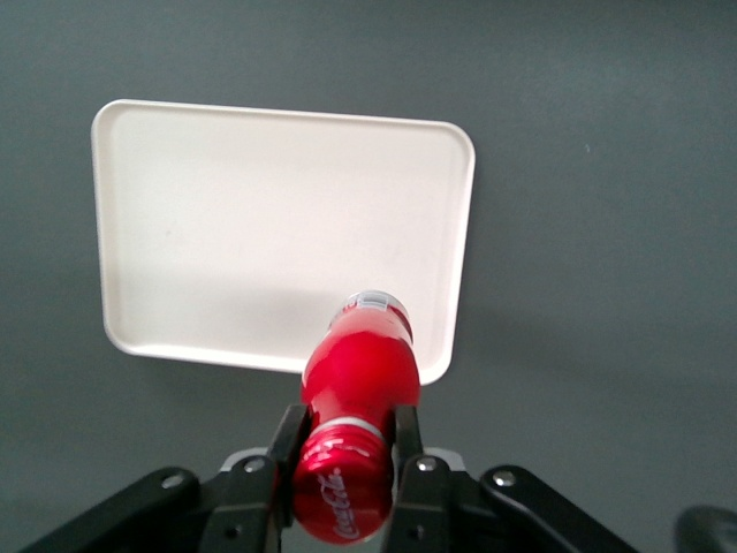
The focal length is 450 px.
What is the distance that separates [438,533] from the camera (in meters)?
0.08

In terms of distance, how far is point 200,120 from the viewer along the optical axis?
440mm

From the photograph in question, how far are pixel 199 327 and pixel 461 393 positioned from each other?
11.69 inches

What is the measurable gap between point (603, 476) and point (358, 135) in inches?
18.17

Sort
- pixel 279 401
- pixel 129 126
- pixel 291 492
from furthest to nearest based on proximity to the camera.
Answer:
pixel 279 401
pixel 129 126
pixel 291 492

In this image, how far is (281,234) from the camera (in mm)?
460

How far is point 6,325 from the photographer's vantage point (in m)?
0.50

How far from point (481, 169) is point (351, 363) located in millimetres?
320

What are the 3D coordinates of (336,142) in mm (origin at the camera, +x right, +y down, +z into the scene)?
(-36, -133, 436)

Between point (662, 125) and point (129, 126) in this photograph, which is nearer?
point (662, 125)

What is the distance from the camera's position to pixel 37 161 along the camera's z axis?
18.08 inches

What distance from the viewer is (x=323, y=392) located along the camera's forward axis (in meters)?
0.16

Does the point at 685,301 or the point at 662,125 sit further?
the point at 685,301

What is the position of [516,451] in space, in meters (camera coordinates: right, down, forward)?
(0.161, 0.196, 0.498)

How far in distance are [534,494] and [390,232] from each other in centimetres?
37.0

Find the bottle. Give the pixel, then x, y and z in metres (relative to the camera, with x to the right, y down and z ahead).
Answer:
(358, 364), at (-0.006, 0.033, 0.168)

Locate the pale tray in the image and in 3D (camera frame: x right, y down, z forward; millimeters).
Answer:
[219,207], at (-160, -72, 458)

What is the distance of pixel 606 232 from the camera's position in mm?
439

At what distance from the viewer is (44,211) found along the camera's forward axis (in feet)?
1.54
